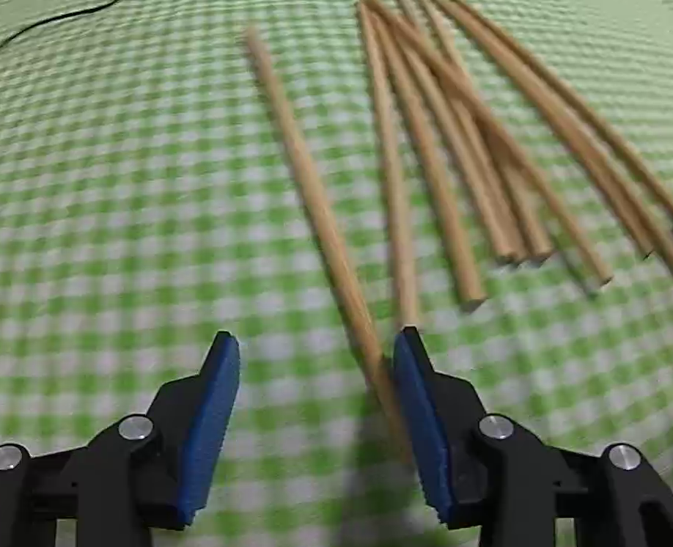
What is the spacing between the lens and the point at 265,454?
11.5cm

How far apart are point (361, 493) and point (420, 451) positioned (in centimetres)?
3.3

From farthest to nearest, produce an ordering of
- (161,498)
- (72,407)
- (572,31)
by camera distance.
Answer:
(572,31)
(72,407)
(161,498)

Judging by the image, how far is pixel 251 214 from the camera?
160 mm

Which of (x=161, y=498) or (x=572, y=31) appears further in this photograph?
(x=572, y=31)

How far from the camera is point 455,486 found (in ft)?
0.230

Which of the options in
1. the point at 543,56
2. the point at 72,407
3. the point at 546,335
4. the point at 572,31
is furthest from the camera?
the point at 572,31

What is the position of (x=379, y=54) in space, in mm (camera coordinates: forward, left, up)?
(223, -24, 118)

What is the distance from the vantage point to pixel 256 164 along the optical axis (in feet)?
0.571

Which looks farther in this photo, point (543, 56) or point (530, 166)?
point (543, 56)

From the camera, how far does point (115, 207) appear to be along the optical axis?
0.518 ft

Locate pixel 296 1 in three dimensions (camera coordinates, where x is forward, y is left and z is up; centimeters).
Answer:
(26.0, 2.5, 18.0)

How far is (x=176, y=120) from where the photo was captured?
18.8 centimetres

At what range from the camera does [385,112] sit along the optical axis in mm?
194

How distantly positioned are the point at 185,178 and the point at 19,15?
0.289 m

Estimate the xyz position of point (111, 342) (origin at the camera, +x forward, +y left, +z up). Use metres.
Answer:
(0.129, 0.070, -0.023)

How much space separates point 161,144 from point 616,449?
191mm

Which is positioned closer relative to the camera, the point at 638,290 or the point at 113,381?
the point at 113,381

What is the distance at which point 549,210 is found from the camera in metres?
0.170

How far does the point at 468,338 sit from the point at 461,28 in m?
0.219

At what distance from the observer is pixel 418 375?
0.100 m

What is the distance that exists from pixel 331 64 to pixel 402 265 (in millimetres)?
128

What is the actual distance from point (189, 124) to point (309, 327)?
11.2cm
